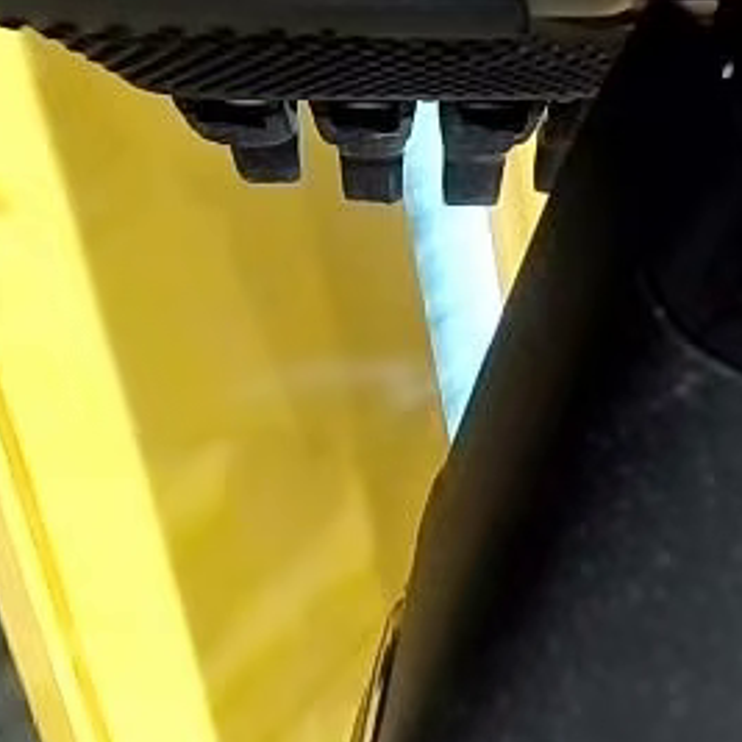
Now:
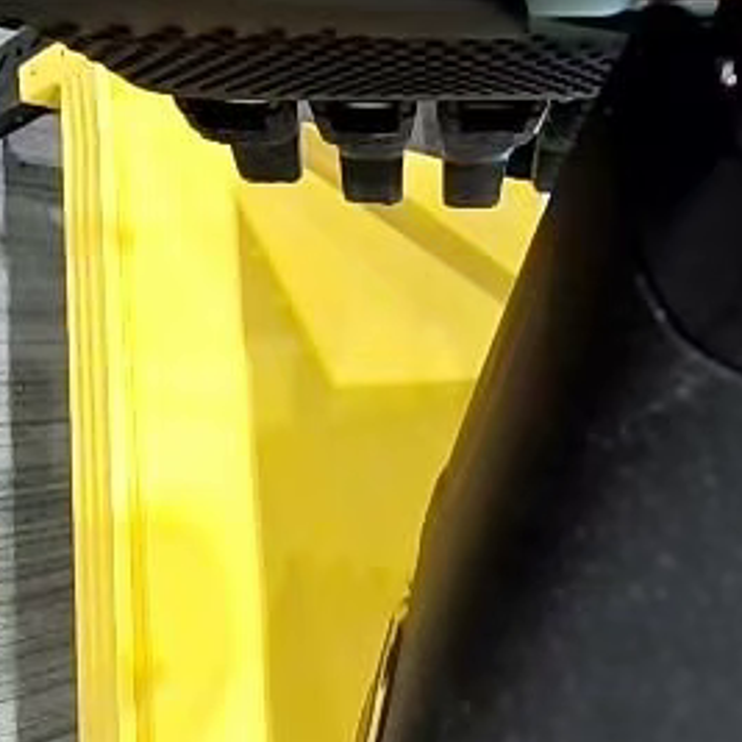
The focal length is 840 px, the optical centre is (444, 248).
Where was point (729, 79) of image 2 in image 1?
on the gripper
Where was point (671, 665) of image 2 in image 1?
on the gripper
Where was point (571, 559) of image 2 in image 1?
on the gripper
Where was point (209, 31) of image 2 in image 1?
on the gripper
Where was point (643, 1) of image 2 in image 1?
on the gripper
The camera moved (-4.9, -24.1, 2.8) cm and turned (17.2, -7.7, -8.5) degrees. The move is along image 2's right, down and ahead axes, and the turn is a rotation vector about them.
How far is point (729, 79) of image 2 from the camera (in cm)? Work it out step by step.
In image 1: it moves with the camera, so can't triangulate
Estimated depth: about 5.8 cm
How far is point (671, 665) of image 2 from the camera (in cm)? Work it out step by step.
In image 1: it moves with the camera, so can't triangulate
Estimated depth: about 7.3 cm
